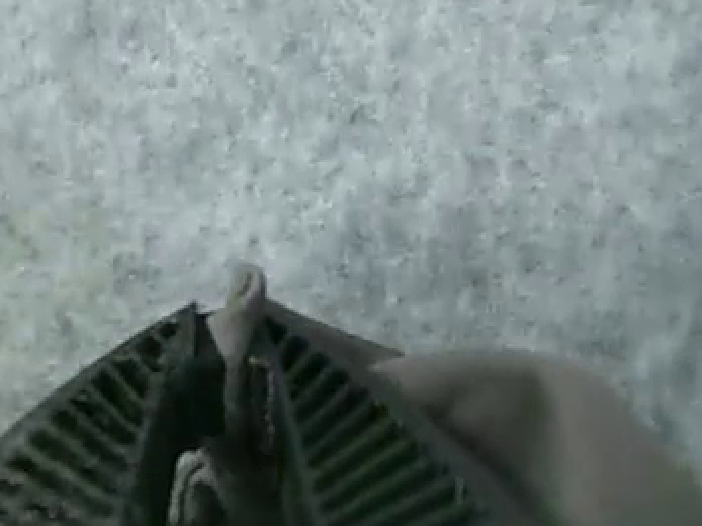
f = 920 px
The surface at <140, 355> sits 11.8 cm from the camera.
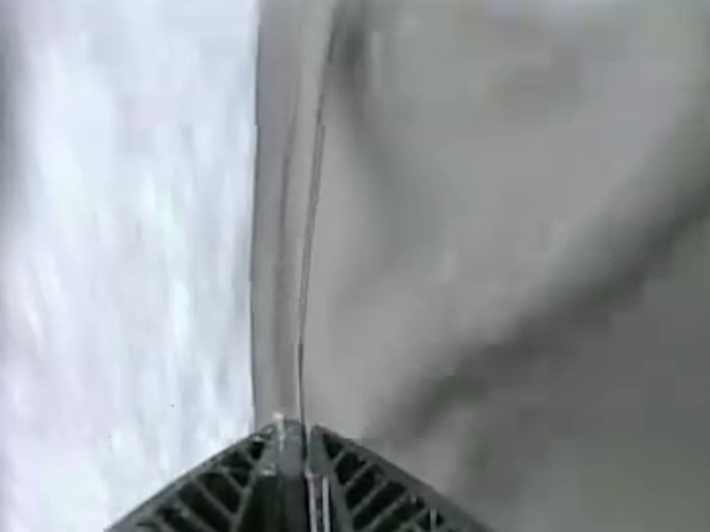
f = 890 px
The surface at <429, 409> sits 18.8 cm from the camera.
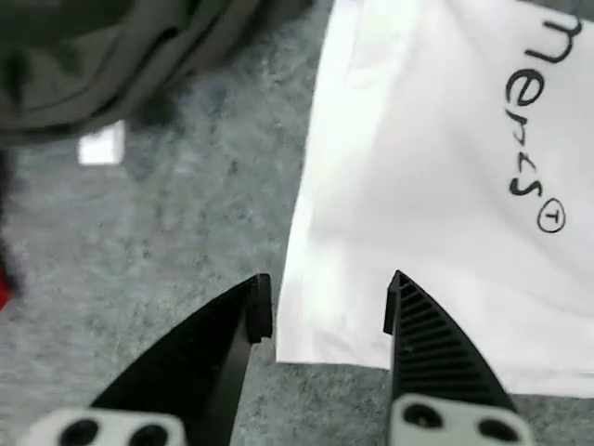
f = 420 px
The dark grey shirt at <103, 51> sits 10.7 cm from the camera.
